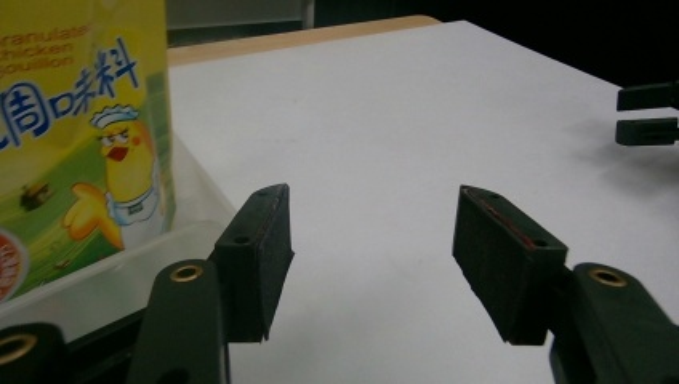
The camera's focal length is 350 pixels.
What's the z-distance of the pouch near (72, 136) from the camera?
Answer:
About 12.6 cm
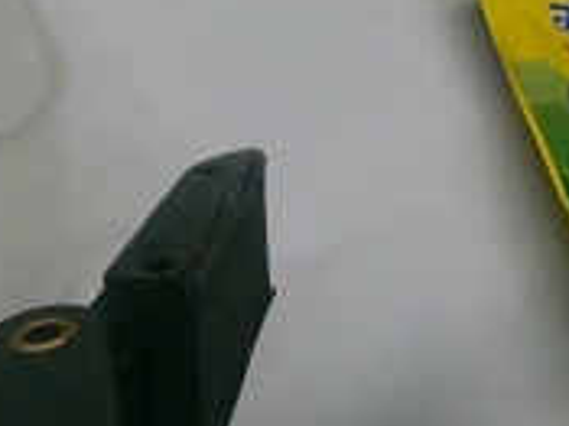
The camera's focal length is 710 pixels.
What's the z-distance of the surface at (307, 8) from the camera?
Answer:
About 21.8 cm
